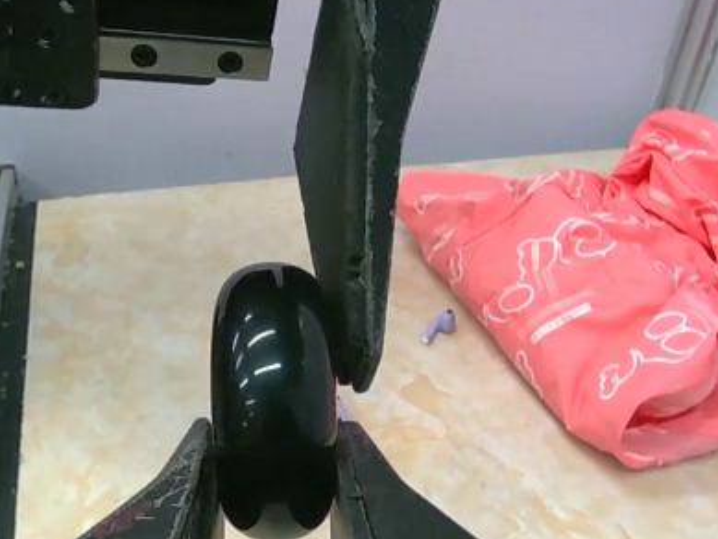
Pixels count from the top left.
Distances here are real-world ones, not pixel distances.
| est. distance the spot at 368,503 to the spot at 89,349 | 41.4 centimetres |
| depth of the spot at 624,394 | 39.5 centimetres |
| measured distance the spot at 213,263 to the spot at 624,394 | 32.1 centimetres |
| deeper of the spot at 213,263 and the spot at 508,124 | the spot at 508,124 |
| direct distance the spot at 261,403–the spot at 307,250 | 49.2 centimetres |
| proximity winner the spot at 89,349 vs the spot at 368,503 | the spot at 368,503 |
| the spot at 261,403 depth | 10.8 centimetres |
